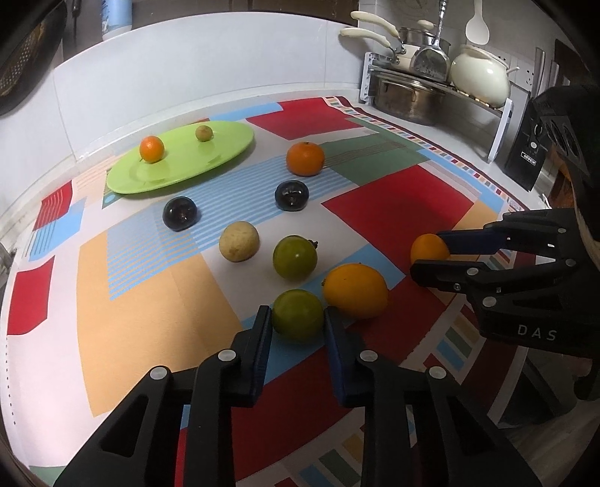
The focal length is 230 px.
(1) Which way should I push the small green fruit at [203, 133] to get it closer to the larger yellow-orange fruit at [355, 290]: left or right, from the camera's view?
Solution: Right.
(2) A vertical line starts at the photo's centre and slides sideways. To cross the small green fruit at [203, 133] before reaching a side edge, which way should it slide, right or left?
Solution: Left.
(3) If the tan fruit at [239, 241] were nudged slightly leftward in the image, would it get farther sideways from the larger yellow-orange fruit at [355, 290]?
Solution: Yes.
